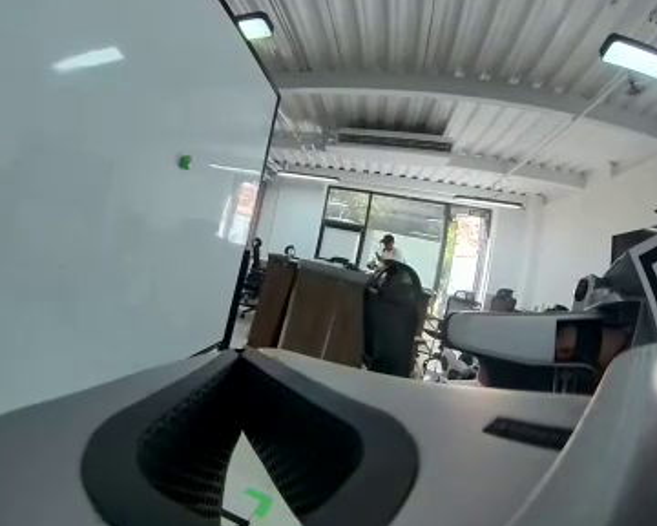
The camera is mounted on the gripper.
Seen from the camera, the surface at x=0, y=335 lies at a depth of 18.8 centimeters.
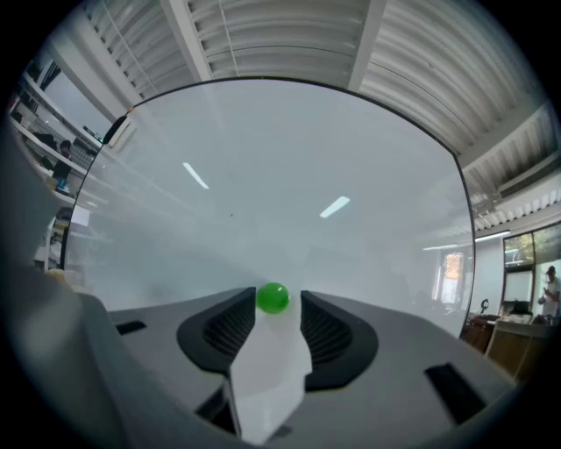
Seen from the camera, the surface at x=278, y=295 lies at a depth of 11.5 centimeters.
